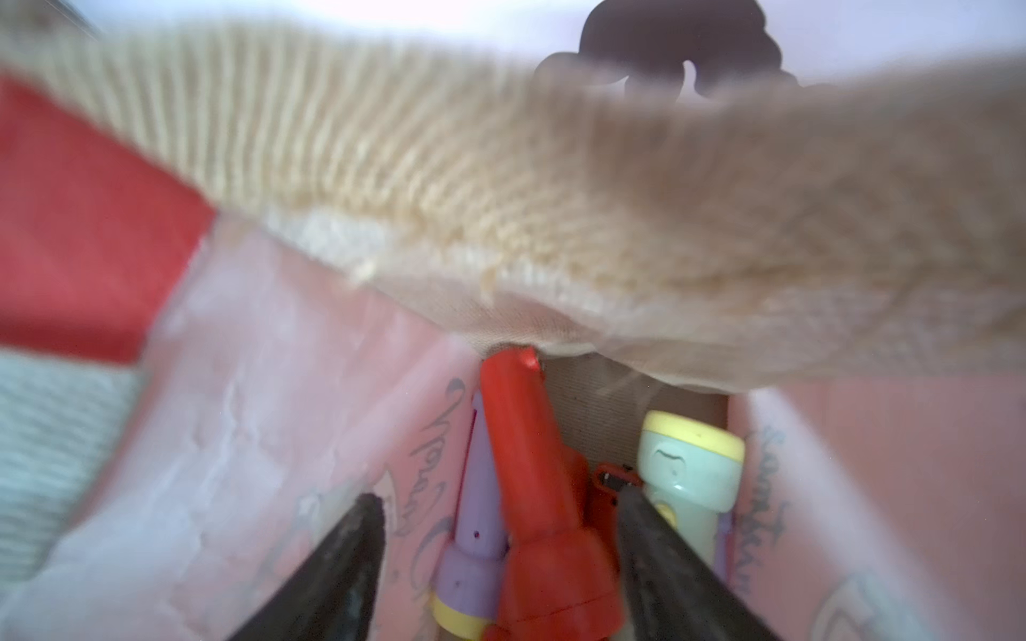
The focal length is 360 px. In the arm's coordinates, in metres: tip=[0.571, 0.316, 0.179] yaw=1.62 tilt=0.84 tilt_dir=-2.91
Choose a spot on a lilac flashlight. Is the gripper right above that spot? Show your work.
Lilac flashlight: pixel (468, 579)
Going straight down, the gripper lands at: (533, 488)
Gap right in the image ~ -0.040 m
Gap up in the image ~ -0.046 m
Image right, in the arm's axes = (cos(yaw), sin(yaw)) = (cos(1.62), sin(1.62)) = (-0.049, 0.999)
Image up, in the arm's axes = (-sin(yaw), cos(yaw)) = (-0.999, -0.049)
Move = gap right * image right + gap up * image up = -0.040 * (-0.049, 0.999) + (-0.046) * (-0.999, -0.049) = (0.048, -0.038) m
New position = tip + move = (0.571, 0.316) + (0.048, -0.038) = (0.619, 0.278) m
Length of the move = sqrt(0.048**2 + (-0.038)**2) = 0.061 m
Lined up (within 0.02 m)? 0.061 >= 0.02, so no
